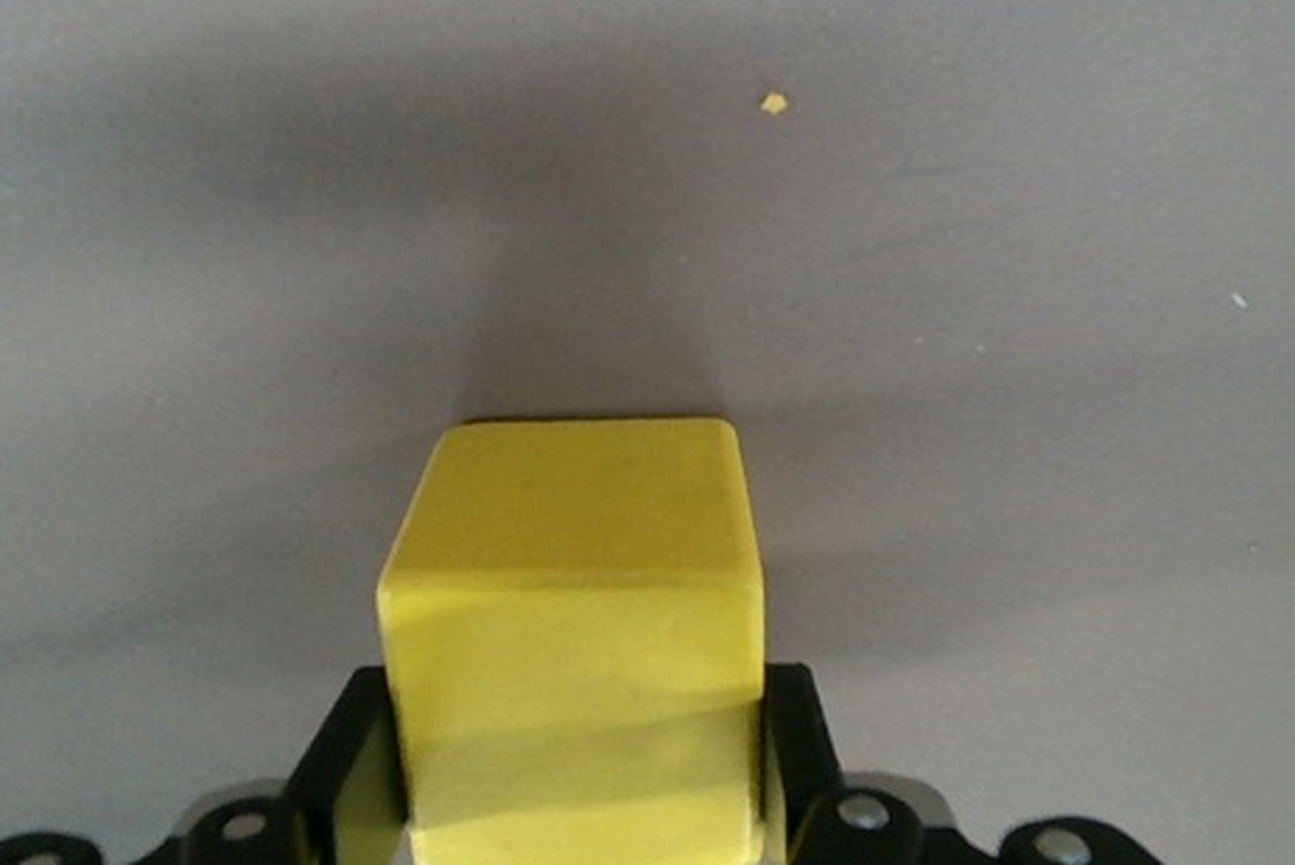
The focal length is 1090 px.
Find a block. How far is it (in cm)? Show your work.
Pixel: (574, 648)
Edge pixels: (385, 652), (765, 645)
Size in pixels = √((765 - 385)² + (652 - 645)²) = 380 px
Physical size ≈ 4.9 cm
Distance = focal length × physical size / size in pixels = 1090 × 4.9 / 380 = 14.1 cm
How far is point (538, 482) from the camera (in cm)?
16.1
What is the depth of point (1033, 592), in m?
0.192
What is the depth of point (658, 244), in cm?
17.1
